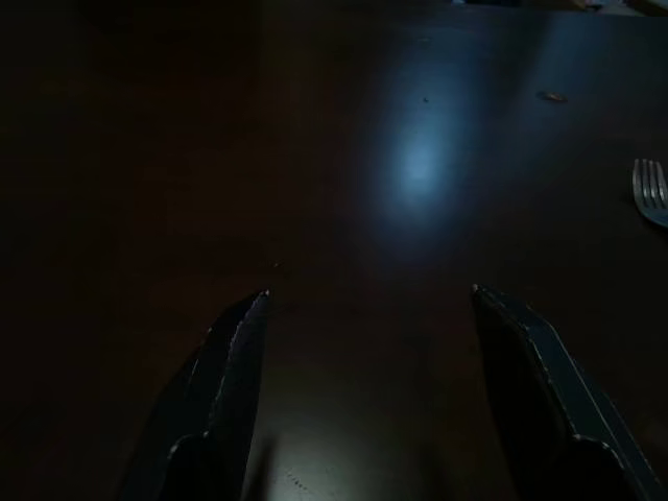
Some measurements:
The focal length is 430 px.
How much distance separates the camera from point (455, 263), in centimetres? 22.3 cm
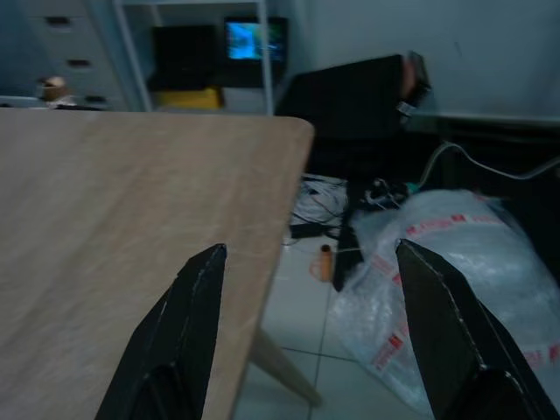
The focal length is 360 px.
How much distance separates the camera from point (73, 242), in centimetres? 30.9 cm
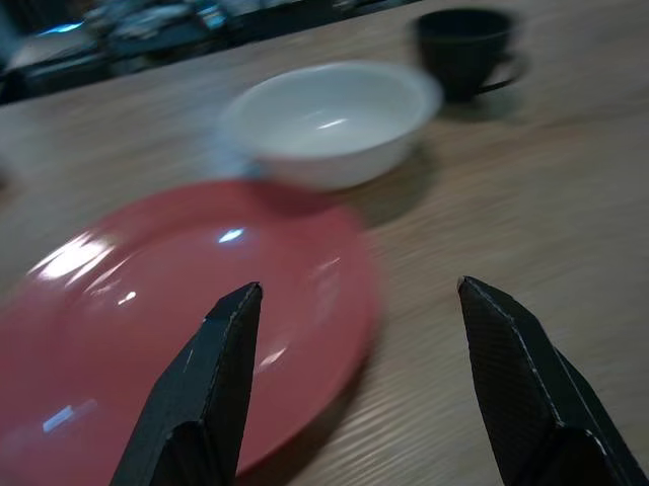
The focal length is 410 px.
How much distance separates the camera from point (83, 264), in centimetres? 26.3 cm
